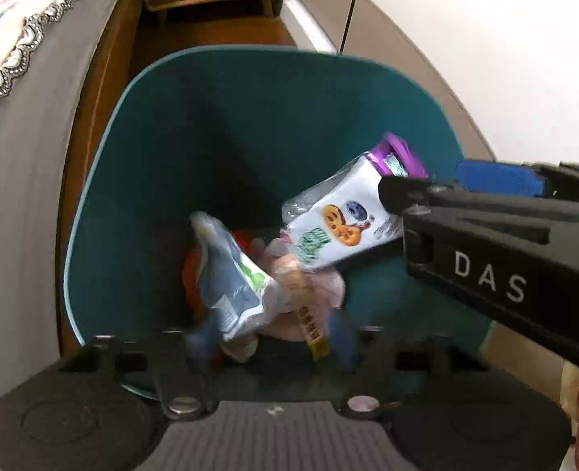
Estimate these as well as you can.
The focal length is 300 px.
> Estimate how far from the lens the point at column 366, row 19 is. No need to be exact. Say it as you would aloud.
Five hundred one millimetres.
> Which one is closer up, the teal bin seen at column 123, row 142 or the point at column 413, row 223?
The point at column 413, row 223.
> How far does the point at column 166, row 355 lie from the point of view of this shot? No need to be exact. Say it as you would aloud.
Seventy-eight millimetres.
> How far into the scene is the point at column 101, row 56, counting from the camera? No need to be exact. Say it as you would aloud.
Four hundred thirty-three millimetres.
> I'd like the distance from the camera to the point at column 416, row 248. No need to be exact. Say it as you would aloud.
Ninety-five millimetres.
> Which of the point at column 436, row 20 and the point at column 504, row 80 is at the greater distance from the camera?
The point at column 436, row 20.
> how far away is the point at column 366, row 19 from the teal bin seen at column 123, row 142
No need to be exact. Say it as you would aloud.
Five hundred eighty-four millimetres.
